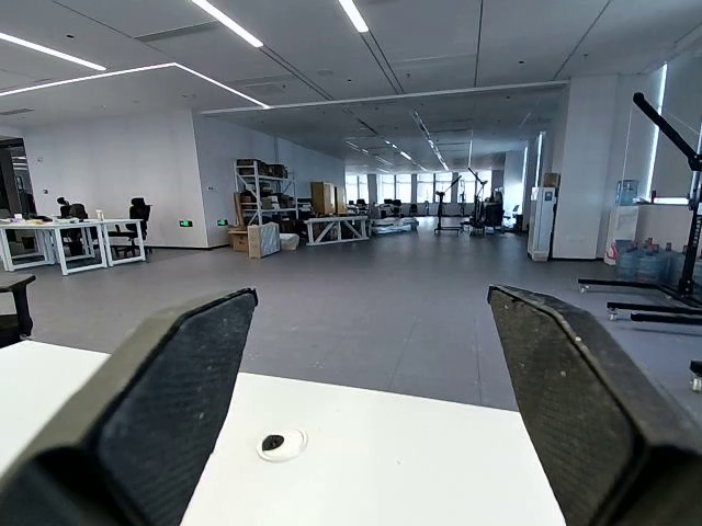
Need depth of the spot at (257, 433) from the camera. Approximately 41.9 centimeters
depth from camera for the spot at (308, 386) Approximately 51.7 centimeters
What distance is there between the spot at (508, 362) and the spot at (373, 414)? Approximately 39.3 centimeters
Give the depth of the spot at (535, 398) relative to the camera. Approximately 7.5 centimeters
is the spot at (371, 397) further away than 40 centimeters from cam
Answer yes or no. Yes
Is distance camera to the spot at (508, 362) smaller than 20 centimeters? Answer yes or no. Yes
